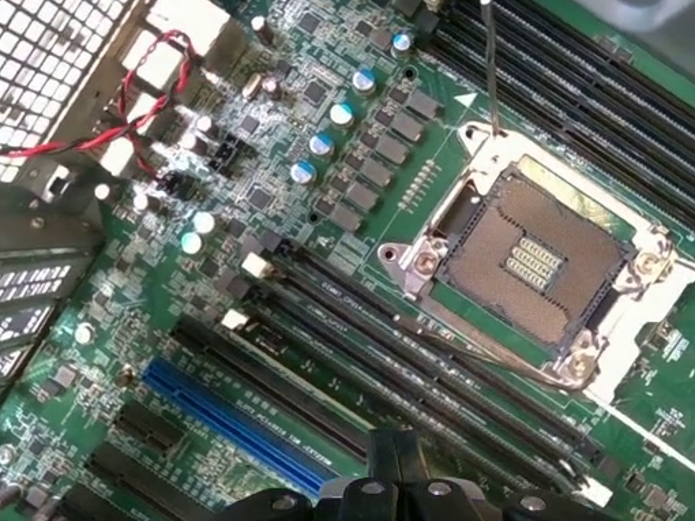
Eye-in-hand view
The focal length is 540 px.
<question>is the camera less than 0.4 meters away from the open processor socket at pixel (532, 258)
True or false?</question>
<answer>True.</answer>
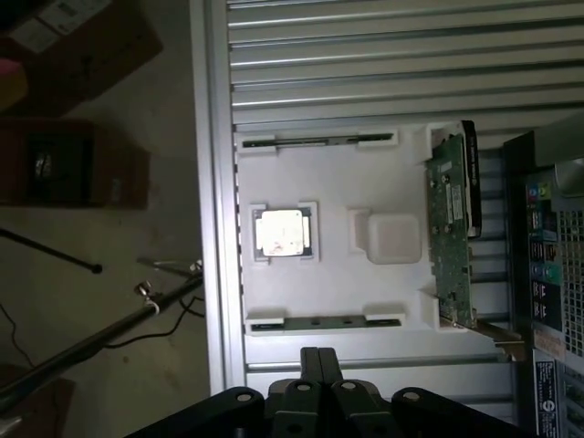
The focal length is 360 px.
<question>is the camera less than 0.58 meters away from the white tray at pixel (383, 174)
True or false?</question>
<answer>True.</answer>
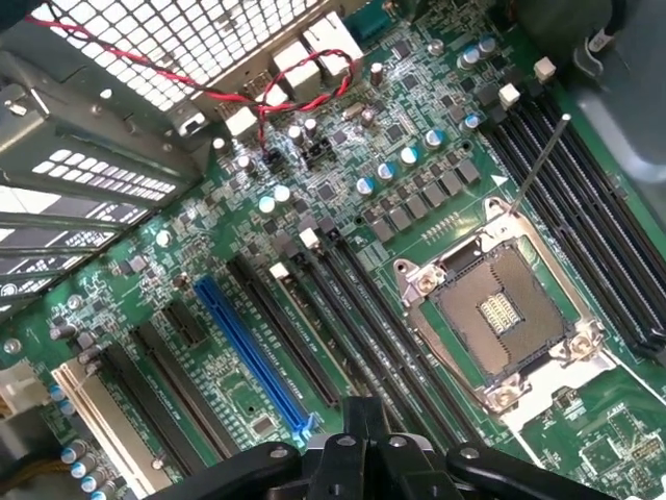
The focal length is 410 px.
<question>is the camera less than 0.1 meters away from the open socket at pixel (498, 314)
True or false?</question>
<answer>False.</answer>
